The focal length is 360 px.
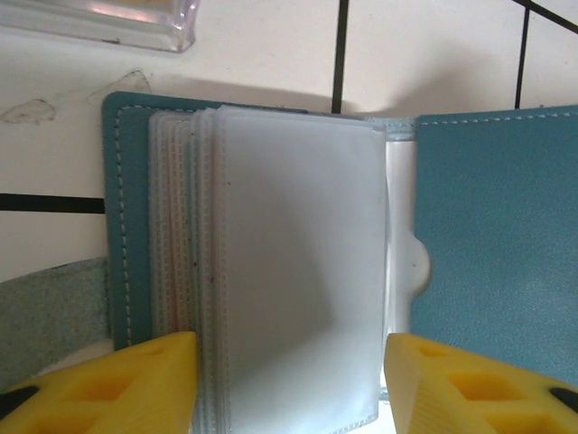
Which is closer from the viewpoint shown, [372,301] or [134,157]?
[134,157]

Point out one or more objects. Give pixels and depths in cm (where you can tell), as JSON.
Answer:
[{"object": "clear sleeves", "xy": [297, 261]}, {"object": "holder", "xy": [492, 234], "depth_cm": 11.0}]

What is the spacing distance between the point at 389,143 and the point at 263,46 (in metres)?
0.05

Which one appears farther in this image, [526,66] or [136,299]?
[526,66]

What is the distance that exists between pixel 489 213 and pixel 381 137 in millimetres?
41

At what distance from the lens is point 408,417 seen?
0.08m

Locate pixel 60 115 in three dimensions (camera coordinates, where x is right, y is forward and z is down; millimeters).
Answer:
(-54, 84, -25)

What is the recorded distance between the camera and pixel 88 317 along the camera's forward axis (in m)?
0.09

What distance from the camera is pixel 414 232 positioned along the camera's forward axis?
0.12m

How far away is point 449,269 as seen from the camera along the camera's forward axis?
116 mm

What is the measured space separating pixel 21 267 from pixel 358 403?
0.10 metres

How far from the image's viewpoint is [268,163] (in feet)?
0.29

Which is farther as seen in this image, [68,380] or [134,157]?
[134,157]

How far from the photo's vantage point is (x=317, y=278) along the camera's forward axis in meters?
0.10

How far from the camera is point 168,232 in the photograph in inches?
3.50

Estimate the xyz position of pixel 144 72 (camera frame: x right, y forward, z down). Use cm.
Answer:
(-3.7, 9.2, -3.8)

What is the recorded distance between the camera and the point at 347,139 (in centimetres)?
10.1

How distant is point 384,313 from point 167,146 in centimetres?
8.2
